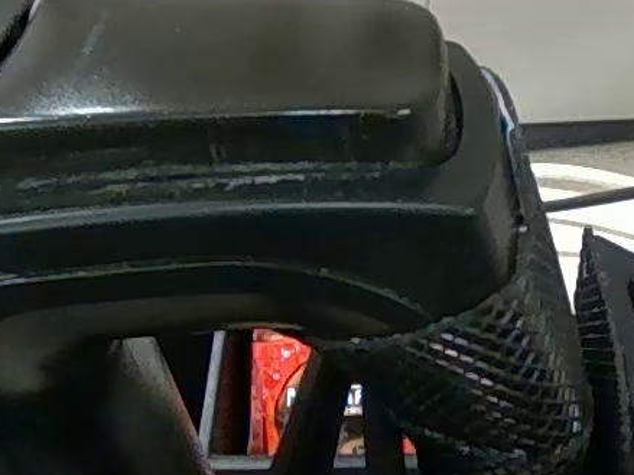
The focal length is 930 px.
Comparing pixel (628, 129) and pixel (582, 441), the smaller distance from the camera belongs to pixel (582, 441).
Pixel (396, 202) is at a depth of 0.081 meters.
The range from the camera to pixel (0, 298) is 0.089 meters.
The Euclidean distance from pixel (367, 165) to pixel (426, 52) measures 0.015 meters.
The 3D distance between pixel (396, 202) and pixel (0, 298) comes to 0.037 meters.
As far as I can tell, pixel (367, 165) is 0.084 meters from the camera.
The estimated distance from pixel (412, 159) to pixel (628, 129) is 0.520 meters.
